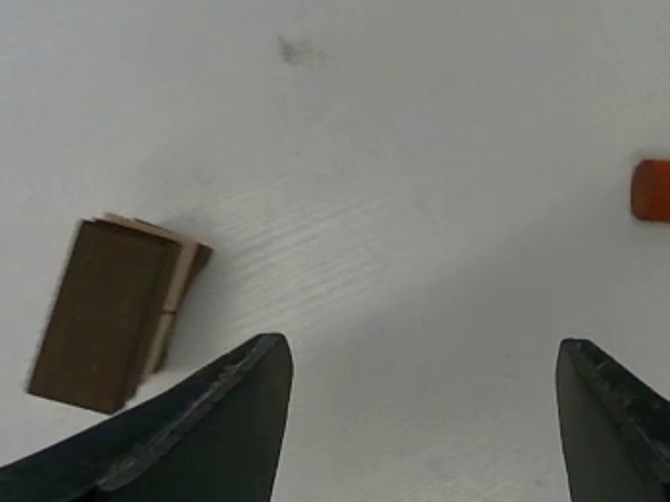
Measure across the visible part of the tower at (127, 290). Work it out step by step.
Actual size ≈ 6.4 cm
Opposite edges: (88, 409), (150, 223)
Apparent size = √((150 - 88)² + (409 - 223)²) = 196 px
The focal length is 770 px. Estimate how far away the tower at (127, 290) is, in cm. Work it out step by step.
Distance = focal length · actual size / apparent size = 770 · 6.4 / 196 = 25.1 cm
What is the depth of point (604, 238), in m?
0.366
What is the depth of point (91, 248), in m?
0.250
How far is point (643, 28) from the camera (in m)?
0.373
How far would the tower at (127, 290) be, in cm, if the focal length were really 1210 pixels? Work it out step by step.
Distance = focal length · actual size / apparent size = 1210 · 6.4 / 196 = 39.5 cm
